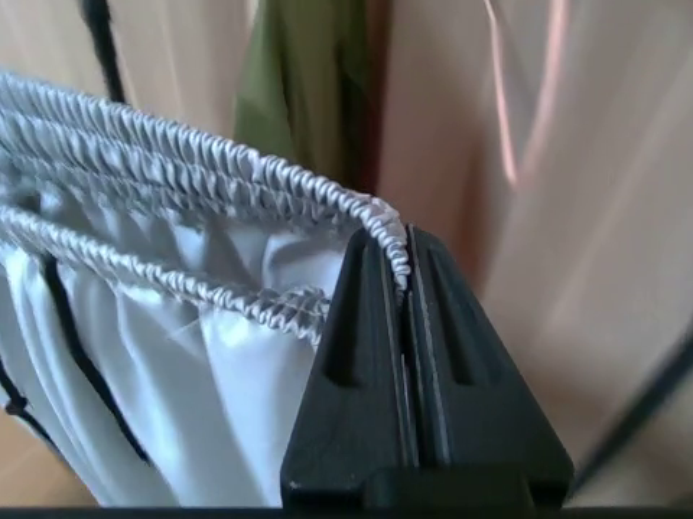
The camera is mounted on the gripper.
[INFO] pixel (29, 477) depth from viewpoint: 91.7 centimetres
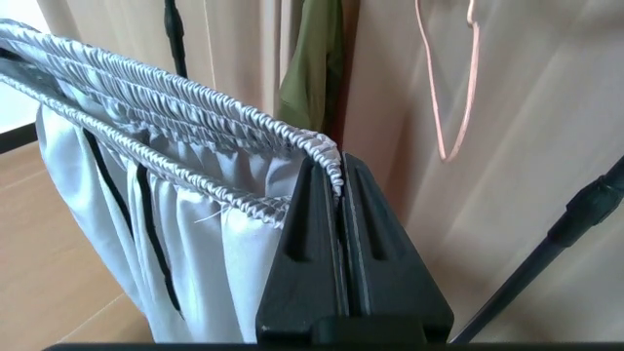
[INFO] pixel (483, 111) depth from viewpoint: 54.4 centimetres
